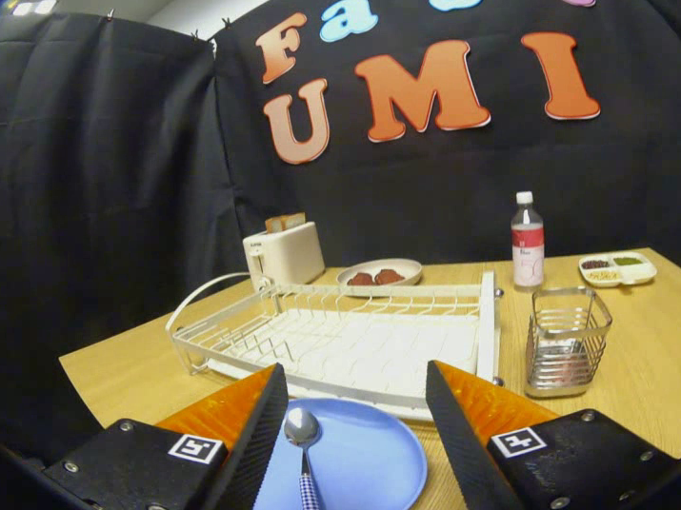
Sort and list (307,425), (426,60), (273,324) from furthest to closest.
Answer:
1. (426,60)
2. (273,324)
3. (307,425)

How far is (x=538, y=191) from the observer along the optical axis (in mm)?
618

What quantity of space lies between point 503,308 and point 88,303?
3.459 ft

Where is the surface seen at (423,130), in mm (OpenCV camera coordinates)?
(212, -365, 723)

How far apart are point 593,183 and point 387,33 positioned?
73.0 centimetres

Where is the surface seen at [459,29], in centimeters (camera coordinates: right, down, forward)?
(31.4, -68.8, 57.3)

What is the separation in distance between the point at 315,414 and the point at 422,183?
682mm

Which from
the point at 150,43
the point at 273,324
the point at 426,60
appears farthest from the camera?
the point at 150,43

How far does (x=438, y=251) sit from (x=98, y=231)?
100.7 cm

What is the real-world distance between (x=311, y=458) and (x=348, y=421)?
0.052 meters

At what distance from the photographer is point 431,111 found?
2.281ft

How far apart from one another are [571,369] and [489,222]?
0.566 meters

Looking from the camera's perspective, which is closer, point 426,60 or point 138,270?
point 426,60

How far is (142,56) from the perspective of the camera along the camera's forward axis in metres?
0.759

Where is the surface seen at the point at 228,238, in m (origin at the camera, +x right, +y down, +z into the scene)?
(-0.417, -0.067, 1.105)

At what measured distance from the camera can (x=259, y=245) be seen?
2.136 ft

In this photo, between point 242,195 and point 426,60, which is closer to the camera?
point 426,60

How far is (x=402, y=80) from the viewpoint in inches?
27.72

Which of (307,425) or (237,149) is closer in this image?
(307,425)

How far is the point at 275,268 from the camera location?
25.86 inches

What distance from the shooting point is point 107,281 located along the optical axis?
0.769 meters

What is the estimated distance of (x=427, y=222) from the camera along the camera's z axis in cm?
78.9

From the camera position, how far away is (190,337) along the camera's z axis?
15.16 inches
